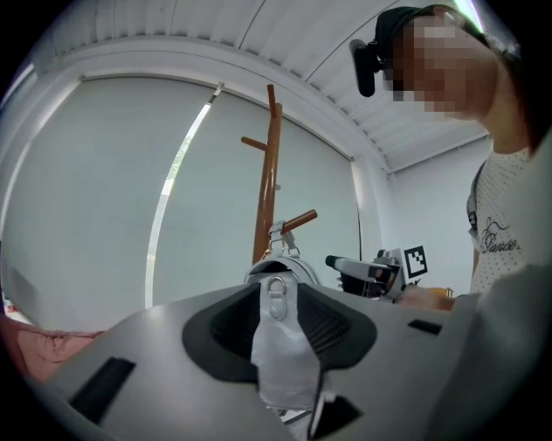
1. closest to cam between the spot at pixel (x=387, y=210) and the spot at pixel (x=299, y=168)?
the spot at pixel (x=299, y=168)
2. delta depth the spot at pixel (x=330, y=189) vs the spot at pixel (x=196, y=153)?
21.9 inches
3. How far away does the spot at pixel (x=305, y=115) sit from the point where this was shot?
42.5 inches
